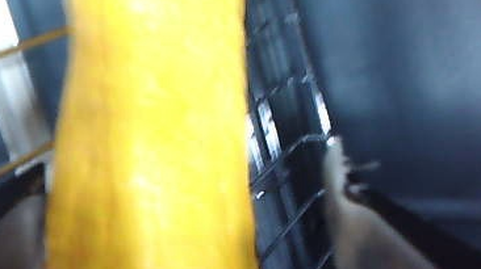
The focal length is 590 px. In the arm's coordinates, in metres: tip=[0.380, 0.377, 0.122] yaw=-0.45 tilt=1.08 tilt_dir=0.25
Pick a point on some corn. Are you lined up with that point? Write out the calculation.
Corn: at (149, 133)
Spot straight below the gripper: (191, 179)
Offset right in the picture ~ -0.024 m
Offset up in the picture ~ 0.007 m
Picture right, in the arm's axes = (cos(yaw), sin(yaw)) = (cos(-0.45), sin(-0.45)) = (0.900, -0.435)
Picture up, in the arm's axes = (-sin(yaw), cos(yaw)) = (0.435, 0.900)
Move = offset right * picture right + offset up * picture up = -0.024 * (0.900, -0.435) + 0.007 * (0.435, 0.900) = (-0.019, 0.017) m
Goal = tip + move = (0.380, 0.377) + (-0.019, 0.017) = (0.361, 0.394) m
Distance to move = sqrt((-0.019)**2 + 0.017**2) = 0.025 m
Lined up (within 0.02 m)? 0.025 >= 0.02, so no
